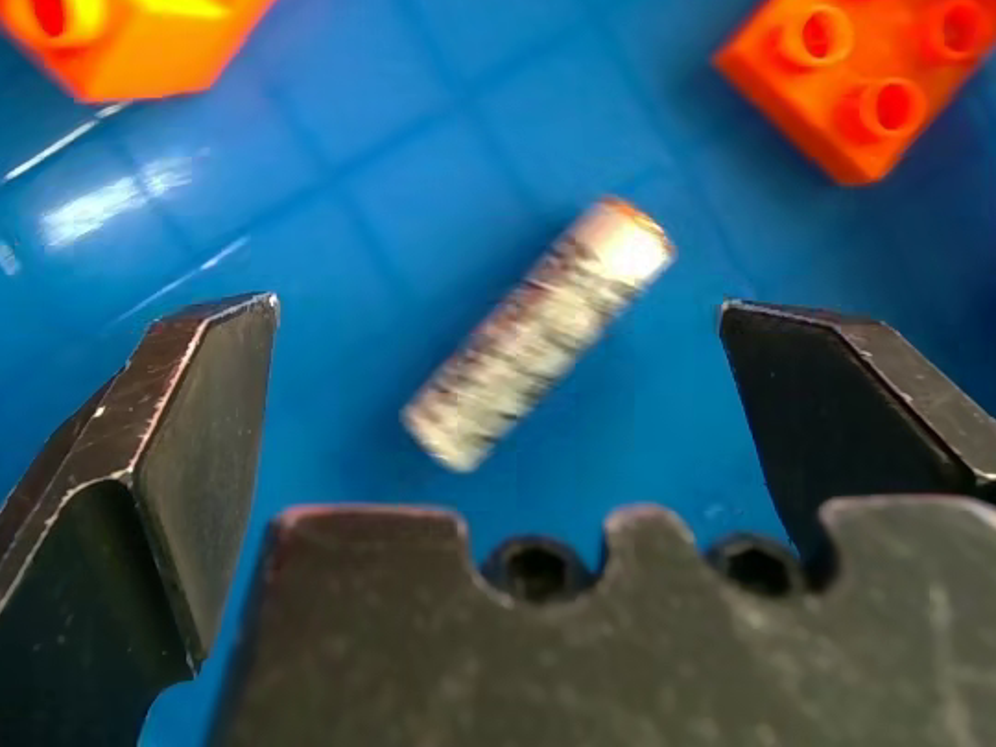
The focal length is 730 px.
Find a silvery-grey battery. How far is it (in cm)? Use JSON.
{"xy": [615, 249], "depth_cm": 11.1}
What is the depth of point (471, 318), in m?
0.125
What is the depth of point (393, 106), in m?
0.123
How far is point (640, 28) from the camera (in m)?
0.126
